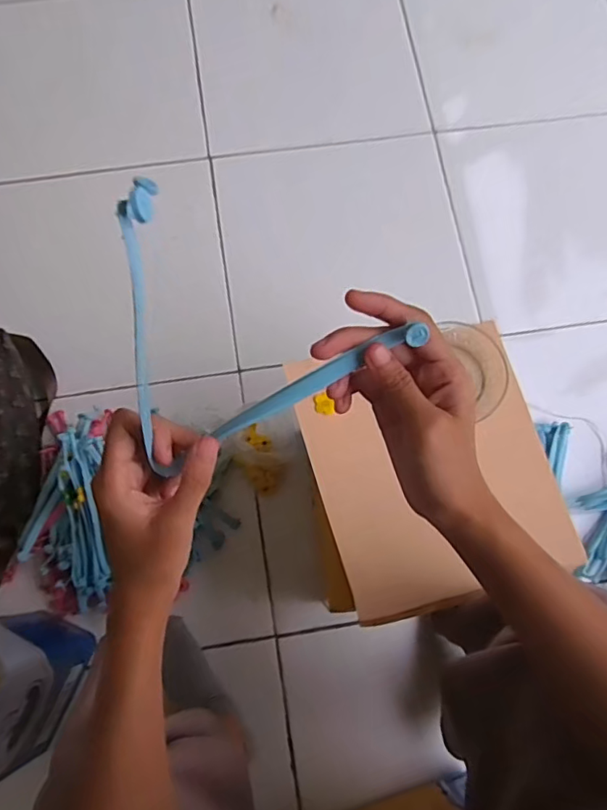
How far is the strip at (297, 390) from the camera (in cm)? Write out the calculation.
Edge pixels: (133, 331), (429, 331)
Physical size ≈ 14.4 cm
Size in the image = 429 - 133 = 296 px
Focal length ≈ 540 px
Depth = focal length · physical size / size in the image = 540 · 14.4 / 296 = 26.3 cm
